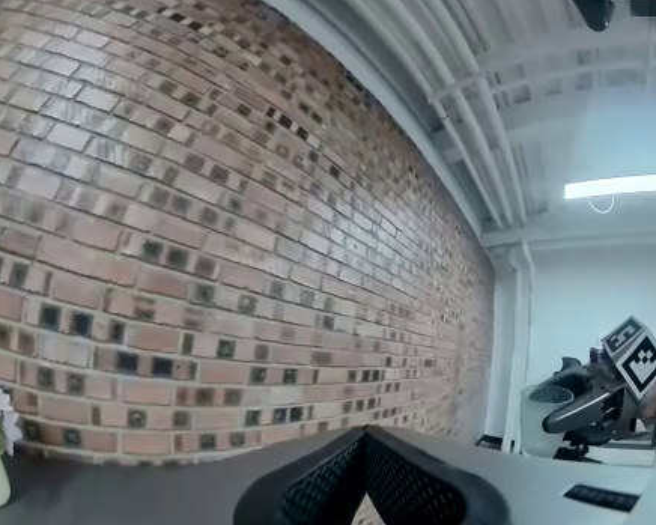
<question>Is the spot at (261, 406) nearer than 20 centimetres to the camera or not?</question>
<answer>No.</answer>
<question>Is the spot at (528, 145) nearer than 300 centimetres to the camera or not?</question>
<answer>Yes.</answer>
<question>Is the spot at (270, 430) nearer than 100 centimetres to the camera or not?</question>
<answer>Yes.</answer>
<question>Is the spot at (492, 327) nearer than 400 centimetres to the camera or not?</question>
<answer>Yes.</answer>
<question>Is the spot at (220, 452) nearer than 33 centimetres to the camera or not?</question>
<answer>No.</answer>
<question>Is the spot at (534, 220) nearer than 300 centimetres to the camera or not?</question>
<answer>Yes.</answer>
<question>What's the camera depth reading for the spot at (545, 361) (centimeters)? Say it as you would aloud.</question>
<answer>One hundred sixty-five centimetres.</answer>
